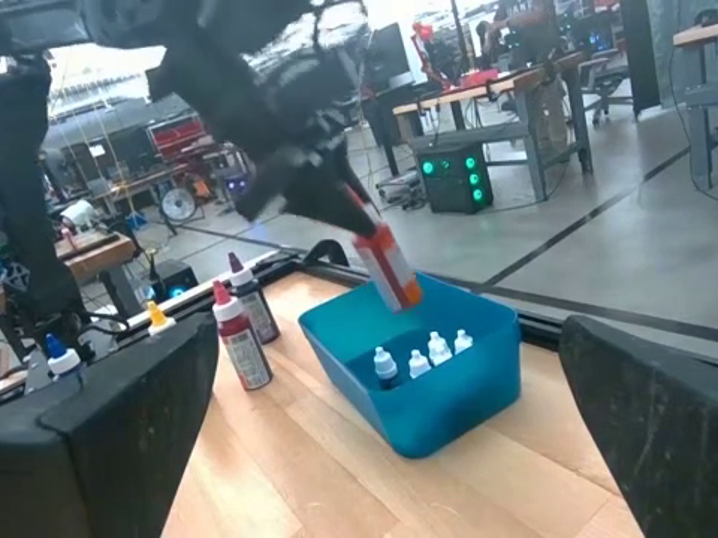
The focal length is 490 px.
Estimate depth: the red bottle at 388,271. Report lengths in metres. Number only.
0.42
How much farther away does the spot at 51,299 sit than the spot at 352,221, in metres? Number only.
0.22
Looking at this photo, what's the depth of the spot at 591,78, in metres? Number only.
3.89
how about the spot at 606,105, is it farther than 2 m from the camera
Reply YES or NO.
YES.
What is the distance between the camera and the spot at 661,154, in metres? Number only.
3.16
